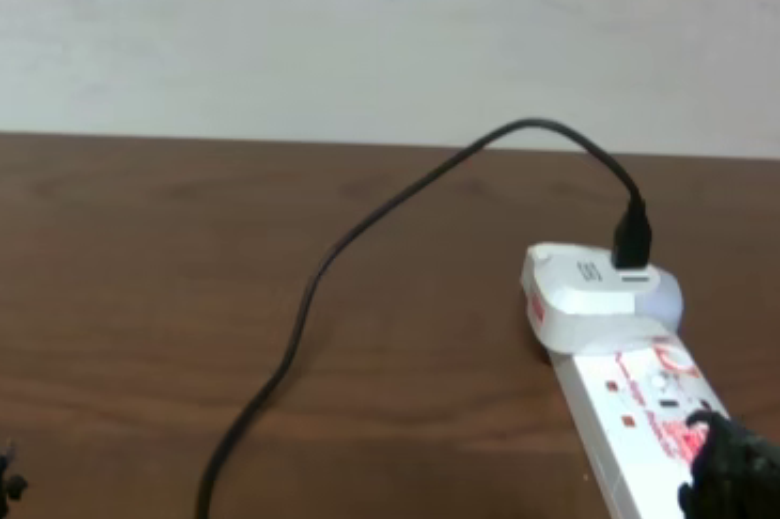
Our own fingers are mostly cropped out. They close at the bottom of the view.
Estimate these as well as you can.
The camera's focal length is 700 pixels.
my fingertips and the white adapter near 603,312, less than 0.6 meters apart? yes
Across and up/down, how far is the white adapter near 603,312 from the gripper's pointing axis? right 0.129 meters; down 0.094 meters
